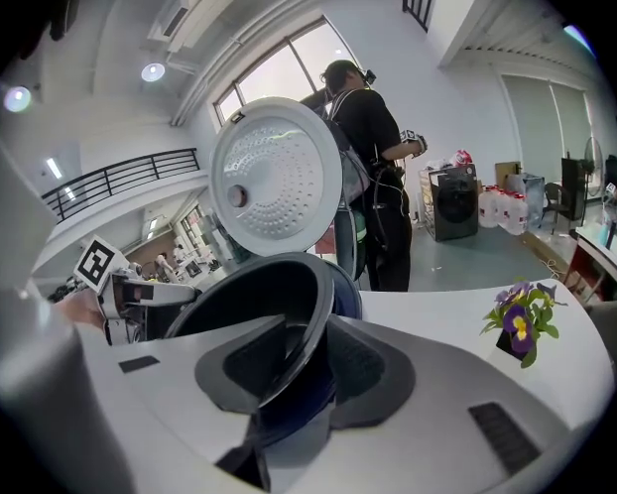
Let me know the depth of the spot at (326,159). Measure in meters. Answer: 0.173
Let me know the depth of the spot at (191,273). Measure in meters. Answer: 4.876
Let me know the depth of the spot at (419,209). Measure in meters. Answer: 2.070
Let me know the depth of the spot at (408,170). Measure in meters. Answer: 1.942
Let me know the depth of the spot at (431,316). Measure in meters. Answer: 0.255
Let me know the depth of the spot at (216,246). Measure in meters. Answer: 4.289
